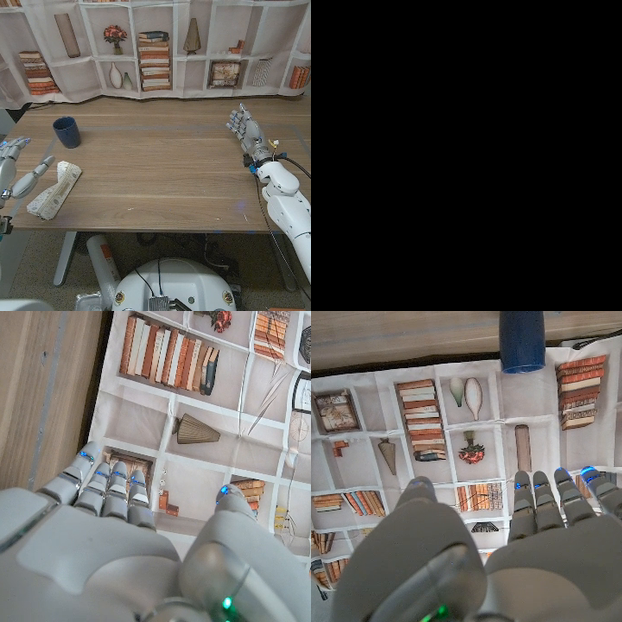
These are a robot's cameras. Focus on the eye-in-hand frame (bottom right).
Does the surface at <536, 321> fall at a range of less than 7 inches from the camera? no
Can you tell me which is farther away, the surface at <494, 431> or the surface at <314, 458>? surface at <314, 458>
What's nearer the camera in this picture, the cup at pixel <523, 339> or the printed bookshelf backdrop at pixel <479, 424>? cup
